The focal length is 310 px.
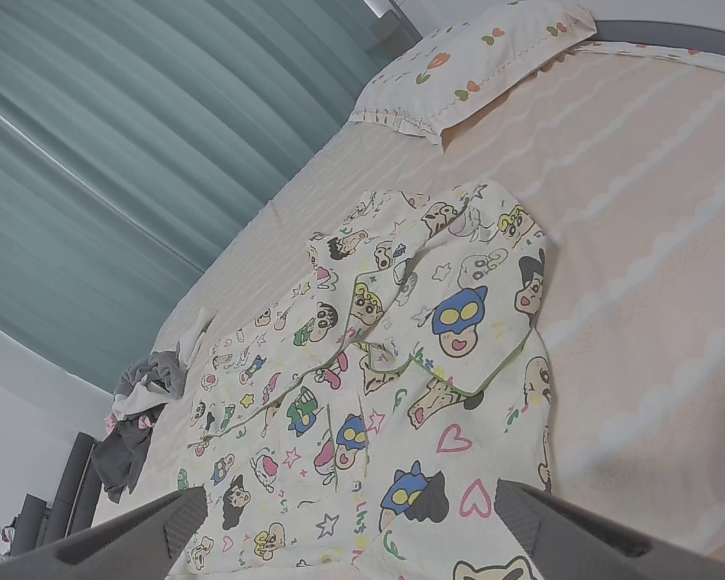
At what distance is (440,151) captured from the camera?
484 millimetres

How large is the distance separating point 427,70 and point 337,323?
485 millimetres

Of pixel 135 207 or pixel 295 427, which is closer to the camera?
pixel 295 427

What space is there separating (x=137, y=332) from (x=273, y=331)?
2030mm

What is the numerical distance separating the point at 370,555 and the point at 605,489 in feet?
0.500

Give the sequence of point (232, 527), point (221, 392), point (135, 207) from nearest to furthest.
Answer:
point (232, 527) → point (221, 392) → point (135, 207)

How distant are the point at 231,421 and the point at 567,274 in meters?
0.435

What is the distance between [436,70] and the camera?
481mm

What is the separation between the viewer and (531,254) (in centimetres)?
21.2

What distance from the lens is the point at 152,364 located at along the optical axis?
2.435 feet

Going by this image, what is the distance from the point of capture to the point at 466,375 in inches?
7.94

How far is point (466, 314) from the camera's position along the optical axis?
217 millimetres

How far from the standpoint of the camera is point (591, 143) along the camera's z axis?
276 millimetres

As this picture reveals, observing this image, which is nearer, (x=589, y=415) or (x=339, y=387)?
(x=589, y=415)

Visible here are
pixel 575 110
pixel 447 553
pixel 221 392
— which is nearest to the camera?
pixel 447 553

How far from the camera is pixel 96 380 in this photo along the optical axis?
197.6 centimetres

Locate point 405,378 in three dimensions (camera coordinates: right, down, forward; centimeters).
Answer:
(3.4, 6.8, 23.2)

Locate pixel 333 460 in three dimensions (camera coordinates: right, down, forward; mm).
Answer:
(-25, 152, 247)

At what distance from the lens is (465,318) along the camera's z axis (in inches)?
8.51

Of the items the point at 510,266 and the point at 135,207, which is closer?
the point at 510,266

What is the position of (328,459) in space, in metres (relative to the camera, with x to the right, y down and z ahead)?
(-0.030, 0.154, 0.251)

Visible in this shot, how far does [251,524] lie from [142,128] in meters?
1.796

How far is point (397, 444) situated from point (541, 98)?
1.655ft
